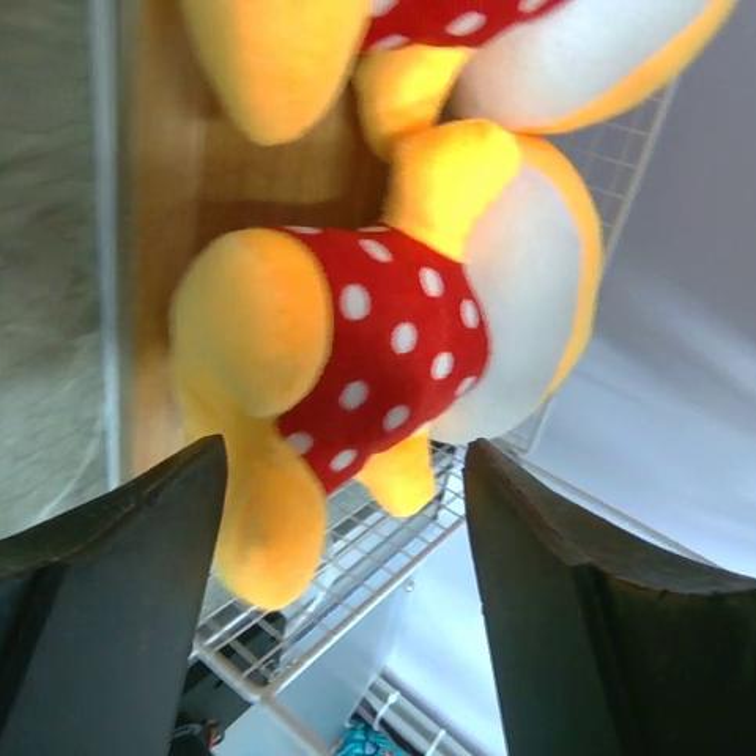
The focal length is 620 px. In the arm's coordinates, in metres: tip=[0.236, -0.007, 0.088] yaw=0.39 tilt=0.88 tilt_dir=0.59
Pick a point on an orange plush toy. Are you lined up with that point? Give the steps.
Orange plush toy: at (548, 66)
Where the gripper would land, going straight down: (312, 432)
Offset right in the image ≈ 0.108 m
Offset up in the image ≈ 0.061 m
Image right, in the arm's axes = (cos(yaw), sin(yaw)) = (cos(0.39), sin(0.39)) = (0.925, 0.380)
Image up, in the arm's axes = (-sin(yaw), cos(yaw)) = (-0.380, 0.925)
Move = offset right * image right + offset up * image up = 0.108 * (0.925, 0.380) + 0.061 * (-0.380, 0.925) = (0.077, 0.097) m
Goal = tip + move = (0.236, -0.007) + (0.077, 0.097) = (0.313, 0.090) m
Length of the move = sqrt(0.077^2 + 0.097^2) = 0.124 m
Lined up (within 0.02 m)? 0.124 >= 0.02, so no
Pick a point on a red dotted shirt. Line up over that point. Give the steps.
Red dotted shirt: at (408, 350)
Where the gripper would land, going straight down: (312, 432)
Offset right in the image ≈ 0.034 m
Offset up in the image ≈ 0.007 m
Image right, in the arm's axes = (cos(yaw), sin(yaw)) = (cos(0.39), sin(0.39)) = (0.925, 0.380)
Image up, in the arm's axes = (-sin(yaw), cos(yaw)) = (-0.380, 0.925)
Move = offset right * image right + offset up * image up = 0.034 * (0.925, 0.380) + 0.007 * (-0.380, 0.925) = (0.029, 0.019) m
Goal = tip + move = (0.236, -0.007) + (0.029, 0.019) = (0.265, 0.012) m
Length of the move = sqrt(0.029^2 + 0.019^2) = 0.035 m
Already lined up (within 0.02 m)? 0.035 >= 0.02, so no
